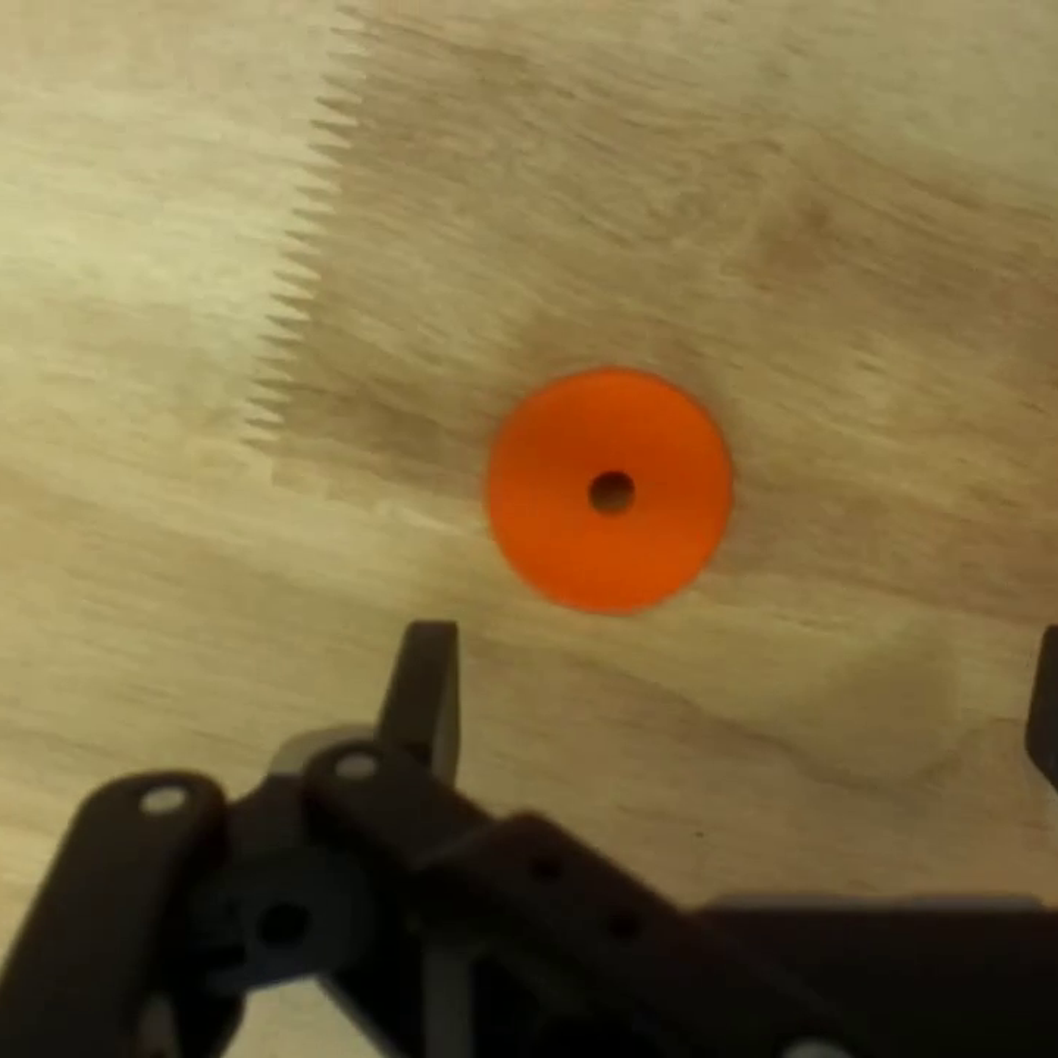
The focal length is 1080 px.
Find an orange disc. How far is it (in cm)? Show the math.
Location: (613, 472)
Endpoints: (487, 490), (731, 490)
Apparent span = 731 − 487 = 244 px
Actual span ≈ 3.6 cm
Depth = focal length × actual span ÷ apparent span = 1080 × 3.6 ÷ 244 = 15.9 cm
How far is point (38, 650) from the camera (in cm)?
17.0
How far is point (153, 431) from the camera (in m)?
0.163
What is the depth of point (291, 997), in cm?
18.5
